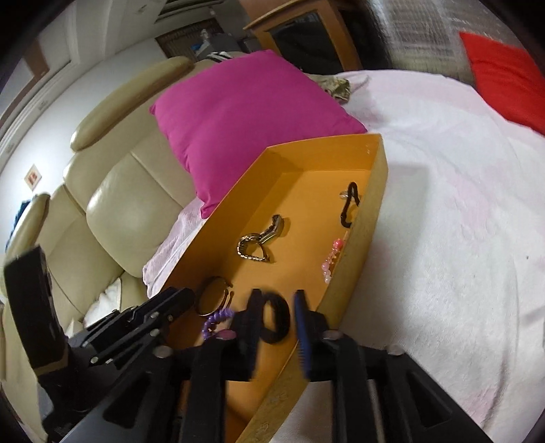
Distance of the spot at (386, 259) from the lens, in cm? 18.8
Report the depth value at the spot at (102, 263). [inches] 19.6
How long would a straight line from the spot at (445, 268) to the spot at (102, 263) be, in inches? 31.4
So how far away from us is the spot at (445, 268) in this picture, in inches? 5.9
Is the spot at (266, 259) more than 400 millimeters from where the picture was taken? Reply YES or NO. NO
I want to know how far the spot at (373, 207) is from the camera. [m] 0.199
